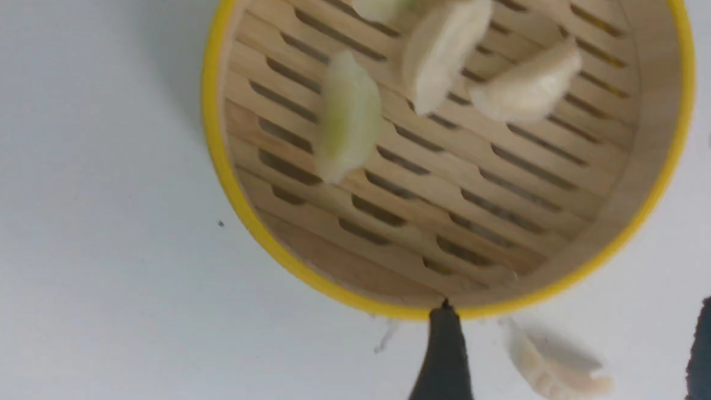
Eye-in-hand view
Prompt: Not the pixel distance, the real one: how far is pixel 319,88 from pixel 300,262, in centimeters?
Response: 8.9 cm

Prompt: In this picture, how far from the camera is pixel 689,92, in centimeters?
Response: 25.0 cm

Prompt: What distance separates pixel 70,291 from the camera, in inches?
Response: 11.7 in

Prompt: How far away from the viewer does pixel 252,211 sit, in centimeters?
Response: 24.0 cm

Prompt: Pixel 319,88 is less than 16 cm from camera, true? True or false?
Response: False

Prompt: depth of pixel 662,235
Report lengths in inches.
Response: 12.6 in

